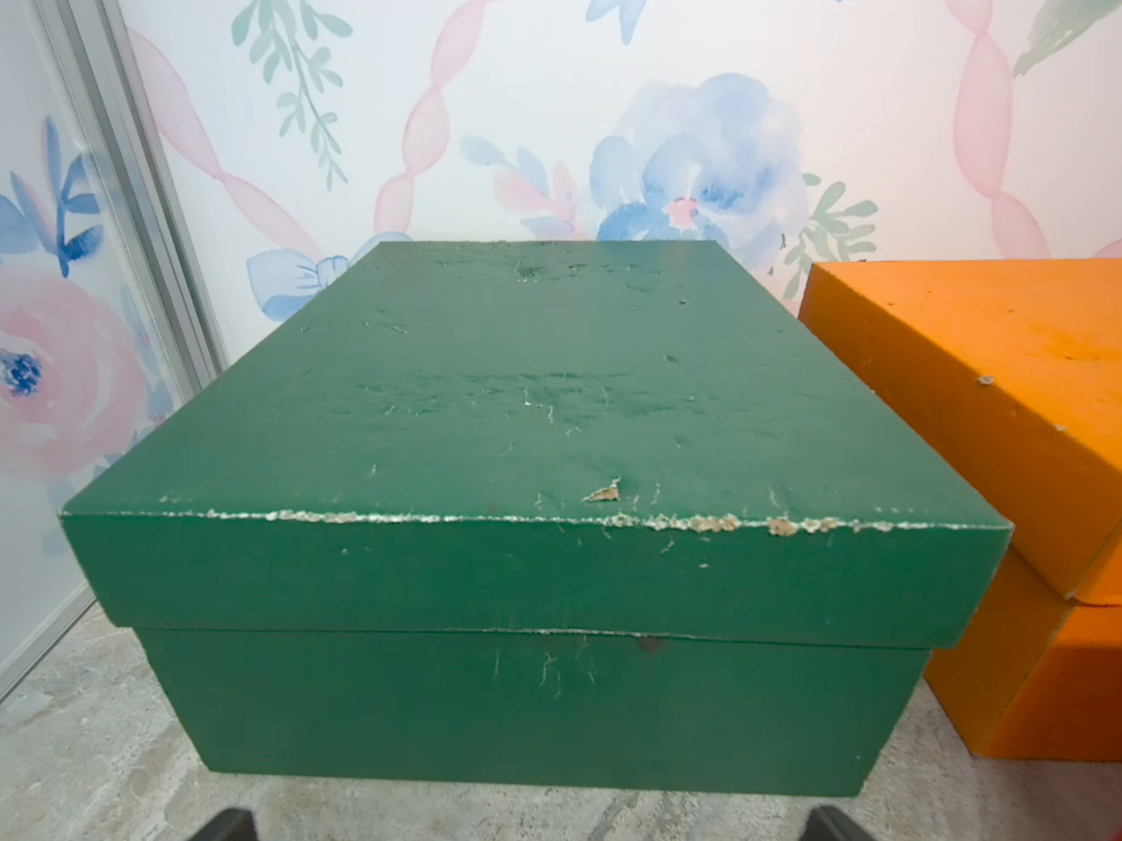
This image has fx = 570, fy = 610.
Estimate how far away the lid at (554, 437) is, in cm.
17.6
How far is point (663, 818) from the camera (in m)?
0.20
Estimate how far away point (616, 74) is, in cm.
37.4
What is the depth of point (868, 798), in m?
0.20
